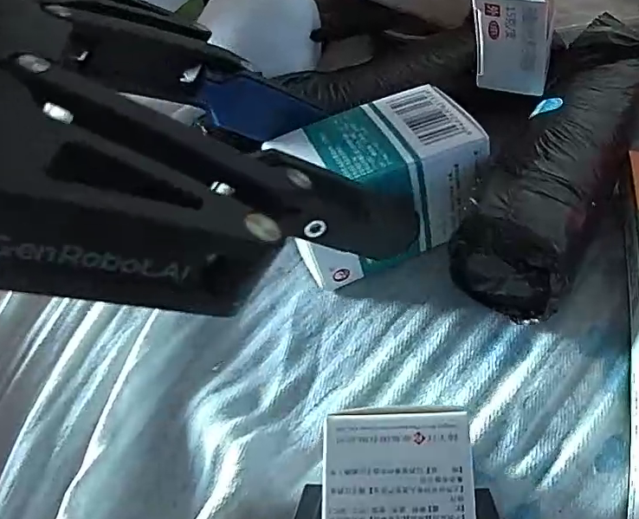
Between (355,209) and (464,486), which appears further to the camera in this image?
(355,209)

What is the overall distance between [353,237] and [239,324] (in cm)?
5.2

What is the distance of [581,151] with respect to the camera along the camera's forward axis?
0.142 m

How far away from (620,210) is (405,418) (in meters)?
0.110

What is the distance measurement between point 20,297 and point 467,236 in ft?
0.588

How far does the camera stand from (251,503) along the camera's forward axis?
124 millimetres

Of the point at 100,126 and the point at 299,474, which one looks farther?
the point at 299,474

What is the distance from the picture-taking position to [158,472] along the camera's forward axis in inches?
5.34

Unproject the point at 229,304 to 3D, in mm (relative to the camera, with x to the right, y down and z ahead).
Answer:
(-15, 7, 88)

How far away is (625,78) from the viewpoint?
16.4 cm

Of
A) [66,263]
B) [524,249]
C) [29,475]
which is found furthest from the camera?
[29,475]

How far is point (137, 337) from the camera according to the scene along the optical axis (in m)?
0.168

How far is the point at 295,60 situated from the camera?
18.9 centimetres

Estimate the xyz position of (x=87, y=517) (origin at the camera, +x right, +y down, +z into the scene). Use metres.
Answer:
(-0.069, 0.069, 0.130)

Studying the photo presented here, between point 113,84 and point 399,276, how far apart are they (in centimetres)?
10.3

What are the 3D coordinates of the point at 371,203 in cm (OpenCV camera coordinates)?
(1.3, -1.4, 13.4)

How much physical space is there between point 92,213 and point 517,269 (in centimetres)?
9.8

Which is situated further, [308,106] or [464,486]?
[308,106]

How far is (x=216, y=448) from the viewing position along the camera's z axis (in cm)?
13.6

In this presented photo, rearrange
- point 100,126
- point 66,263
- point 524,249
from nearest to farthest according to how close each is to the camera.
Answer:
1. point 66,263
2. point 100,126
3. point 524,249

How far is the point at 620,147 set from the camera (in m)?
0.150

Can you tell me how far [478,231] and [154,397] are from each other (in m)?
0.104

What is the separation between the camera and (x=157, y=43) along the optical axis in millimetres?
136
